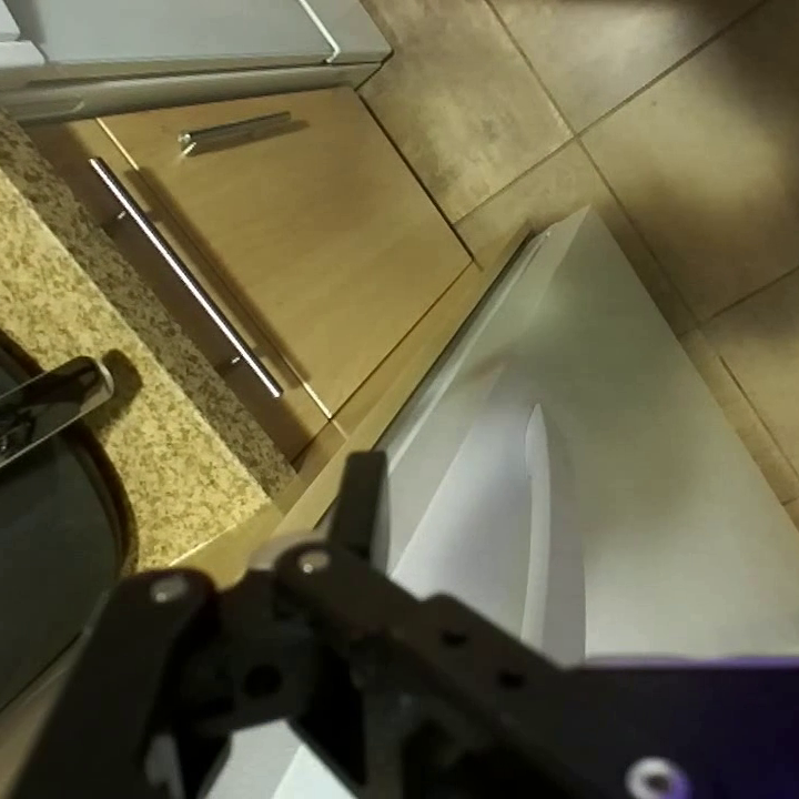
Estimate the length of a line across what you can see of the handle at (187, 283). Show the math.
Real size ≈ 21.7 cm
Endpoints: (90, 159), (278, 398)
Apparent size = √((278 - 90)² + (398 - 159)²) = 304 px
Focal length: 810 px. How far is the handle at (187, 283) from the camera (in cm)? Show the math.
Depth = focal length · real size / apparent size = 810 · 21.7 / 304 = 57.8 cm
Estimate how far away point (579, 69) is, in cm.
117.4
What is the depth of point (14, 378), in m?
0.51
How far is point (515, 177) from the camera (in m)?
1.25
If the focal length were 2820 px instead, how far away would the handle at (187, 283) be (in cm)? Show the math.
Depth = focal length · real size / apparent size = 2820 · 21.7 / 304 = 201.3 cm
